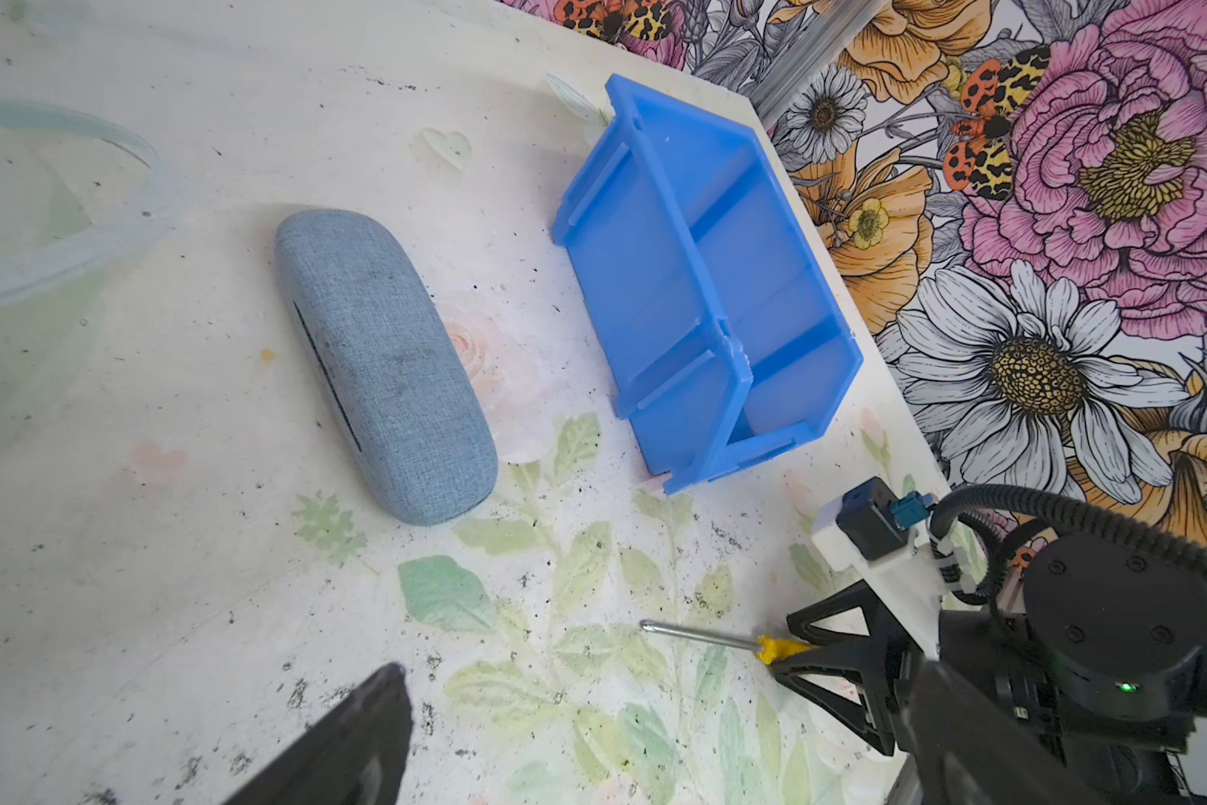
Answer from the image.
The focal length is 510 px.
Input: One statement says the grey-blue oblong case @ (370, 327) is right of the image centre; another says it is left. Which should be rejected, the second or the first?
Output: the first
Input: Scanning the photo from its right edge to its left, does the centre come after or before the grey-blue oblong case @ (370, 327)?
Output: before
